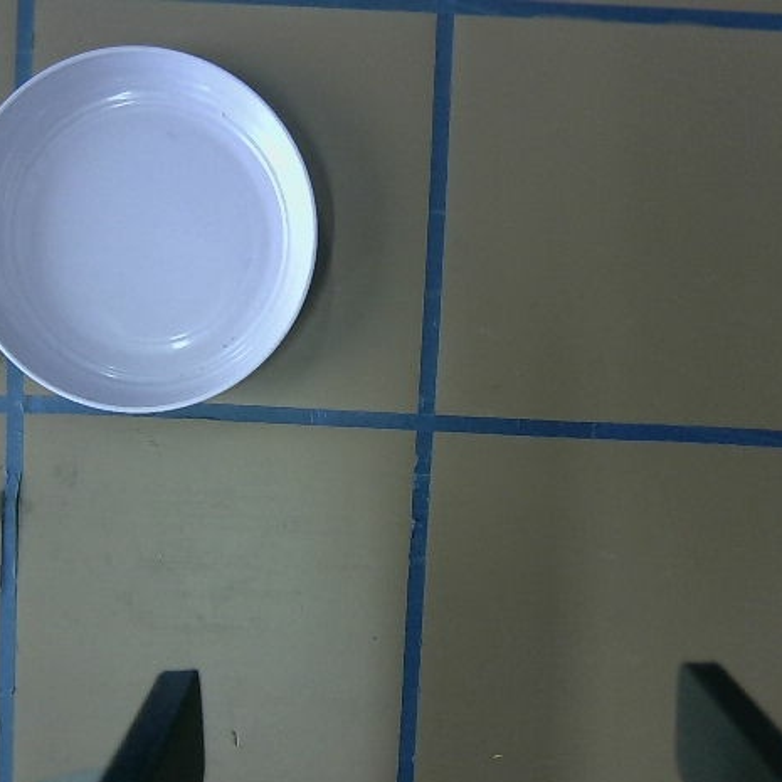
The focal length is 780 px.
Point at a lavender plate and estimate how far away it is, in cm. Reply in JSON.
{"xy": [135, 227], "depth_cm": 44.7}
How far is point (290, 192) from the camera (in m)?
0.437
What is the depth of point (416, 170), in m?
0.447
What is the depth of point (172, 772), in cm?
12.4
